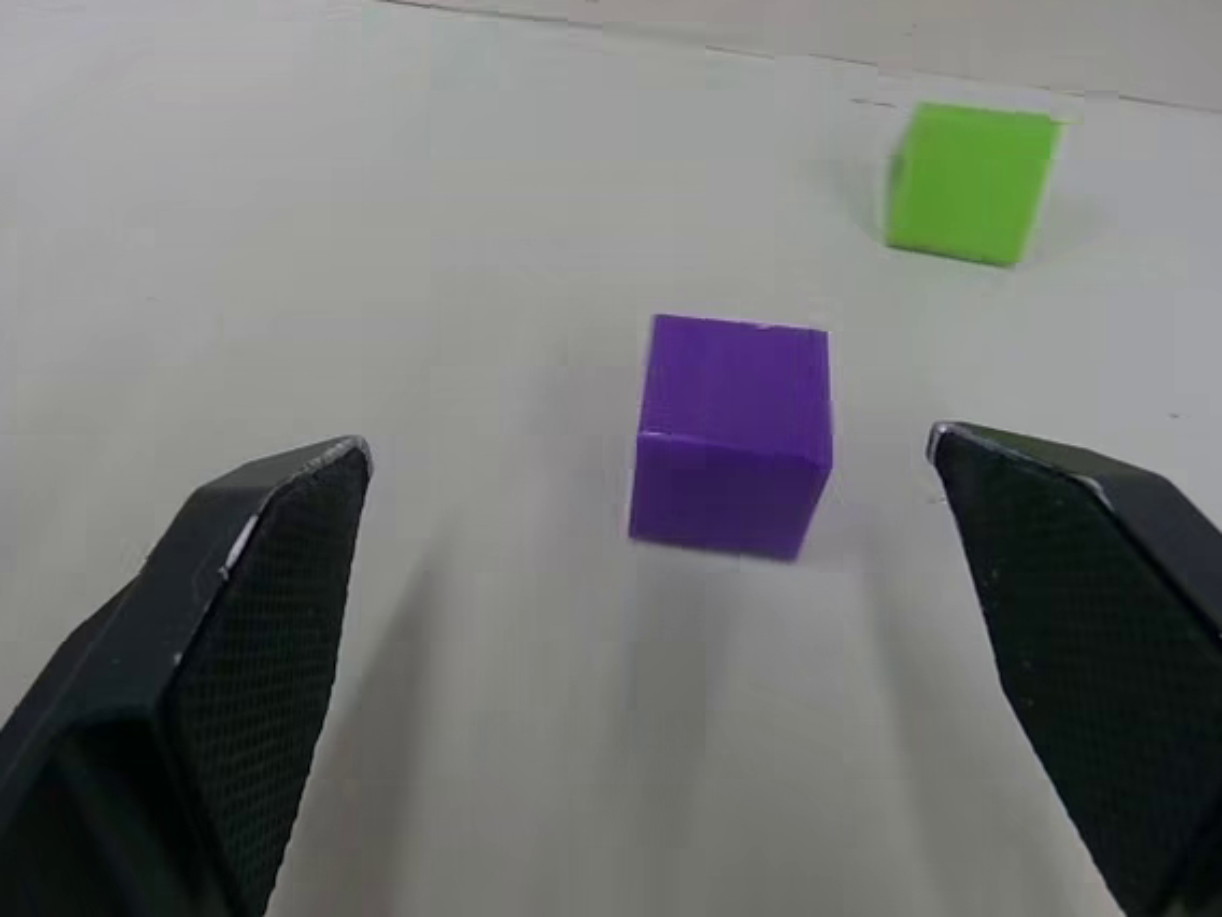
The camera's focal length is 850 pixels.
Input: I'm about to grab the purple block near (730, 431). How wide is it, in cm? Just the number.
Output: 2.7
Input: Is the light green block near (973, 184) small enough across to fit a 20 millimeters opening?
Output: no
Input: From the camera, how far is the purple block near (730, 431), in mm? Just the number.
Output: 115
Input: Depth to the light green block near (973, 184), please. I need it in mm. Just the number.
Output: 176
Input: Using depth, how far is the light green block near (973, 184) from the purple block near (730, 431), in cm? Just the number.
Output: 10.1
